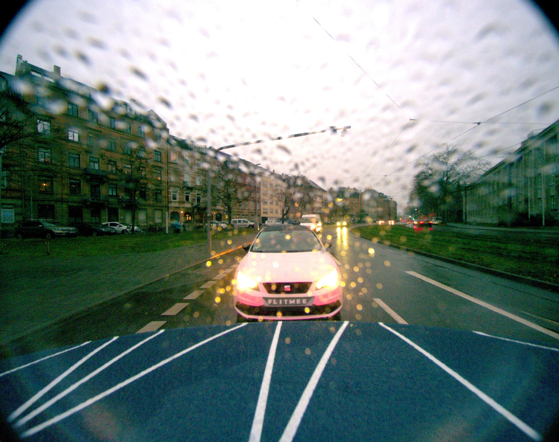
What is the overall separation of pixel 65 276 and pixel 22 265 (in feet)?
9.91

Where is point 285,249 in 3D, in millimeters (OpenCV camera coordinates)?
(148, 772, 5794)

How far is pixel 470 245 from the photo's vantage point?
10.8 meters

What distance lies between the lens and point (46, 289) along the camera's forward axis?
4.82m

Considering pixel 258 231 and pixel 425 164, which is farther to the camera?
pixel 425 164

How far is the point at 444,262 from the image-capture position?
21.8 ft

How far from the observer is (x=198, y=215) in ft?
155

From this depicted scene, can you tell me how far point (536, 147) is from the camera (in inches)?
1094

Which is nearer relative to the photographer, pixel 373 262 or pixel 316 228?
pixel 373 262

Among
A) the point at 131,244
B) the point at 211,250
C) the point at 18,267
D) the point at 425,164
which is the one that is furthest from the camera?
the point at 425,164

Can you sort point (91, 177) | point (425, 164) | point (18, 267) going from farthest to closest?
point (425, 164)
point (91, 177)
point (18, 267)

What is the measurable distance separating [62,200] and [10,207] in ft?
13.4

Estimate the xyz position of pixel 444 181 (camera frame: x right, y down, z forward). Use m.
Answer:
(35.63, -9.09, 42.76)

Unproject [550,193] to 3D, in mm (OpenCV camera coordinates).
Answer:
(34734, -3804, 25257)

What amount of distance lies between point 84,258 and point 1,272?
2.29 metres

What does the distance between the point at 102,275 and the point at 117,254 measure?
4.42 meters

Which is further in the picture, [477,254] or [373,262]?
[477,254]

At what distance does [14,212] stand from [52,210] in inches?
183

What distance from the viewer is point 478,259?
23.3 ft

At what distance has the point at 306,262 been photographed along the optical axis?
11.4 ft

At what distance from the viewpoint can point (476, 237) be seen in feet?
48.3

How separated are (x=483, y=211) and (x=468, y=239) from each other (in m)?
56.4

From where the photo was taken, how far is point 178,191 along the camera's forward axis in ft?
124
